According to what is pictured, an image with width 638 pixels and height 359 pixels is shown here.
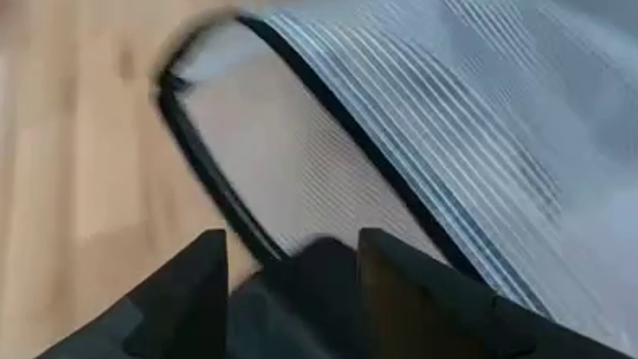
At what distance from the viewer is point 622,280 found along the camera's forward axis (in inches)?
8.83

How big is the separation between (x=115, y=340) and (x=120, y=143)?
27.8 centimetres

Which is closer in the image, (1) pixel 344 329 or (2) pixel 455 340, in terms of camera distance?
(2) pixel 455 340

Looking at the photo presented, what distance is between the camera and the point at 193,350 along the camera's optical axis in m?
0.068

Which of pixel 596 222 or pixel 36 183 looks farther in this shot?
pixel 36 183

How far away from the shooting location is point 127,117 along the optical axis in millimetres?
325

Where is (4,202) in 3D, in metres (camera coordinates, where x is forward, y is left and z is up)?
(0.304, 0.196, -0.015)

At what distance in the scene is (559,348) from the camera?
0.215 feet

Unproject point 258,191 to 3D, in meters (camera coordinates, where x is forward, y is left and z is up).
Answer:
(0.276, 0.033, -0.006)

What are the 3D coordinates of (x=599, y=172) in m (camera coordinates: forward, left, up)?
(0.249, -0.122, 0.004)

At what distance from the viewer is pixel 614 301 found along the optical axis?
0.723 feet

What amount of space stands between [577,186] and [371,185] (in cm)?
8.9

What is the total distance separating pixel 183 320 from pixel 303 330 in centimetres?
16.8

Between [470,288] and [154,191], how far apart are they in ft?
0.782

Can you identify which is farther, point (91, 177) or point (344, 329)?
point (91, 177)

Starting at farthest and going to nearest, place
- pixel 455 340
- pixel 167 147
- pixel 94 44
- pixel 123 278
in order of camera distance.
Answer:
1. pixel 94 44
2. pixel 167 147
3. pixel 123 278
4. pixel 455 340

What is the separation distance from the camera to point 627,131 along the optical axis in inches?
10.08

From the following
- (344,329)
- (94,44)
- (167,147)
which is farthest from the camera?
(94,44)

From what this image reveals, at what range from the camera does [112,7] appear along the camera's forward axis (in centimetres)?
39.4

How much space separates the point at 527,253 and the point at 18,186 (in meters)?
0.286

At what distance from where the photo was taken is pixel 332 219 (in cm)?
25.8

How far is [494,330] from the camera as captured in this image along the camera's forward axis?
6.9 centimetres

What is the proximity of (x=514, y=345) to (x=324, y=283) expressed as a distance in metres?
0.175
